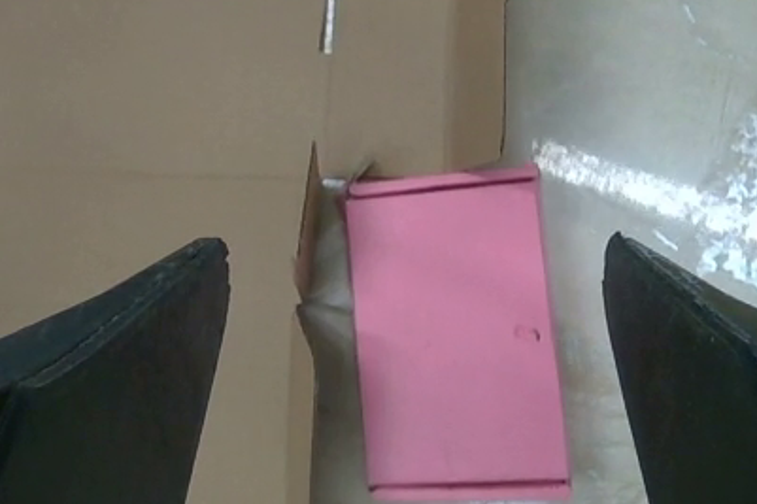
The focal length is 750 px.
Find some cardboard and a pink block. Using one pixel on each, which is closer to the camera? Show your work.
Cardboard: pixel (61, 21), depth: about 38.6 cm
Pink block: pixel (452, 304), depth: about 30.1 cm
Depths: 30.1 < 38.6
Closer to the camera: pink block
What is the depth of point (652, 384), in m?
0.117
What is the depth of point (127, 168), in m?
0.367
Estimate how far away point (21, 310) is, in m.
0.369
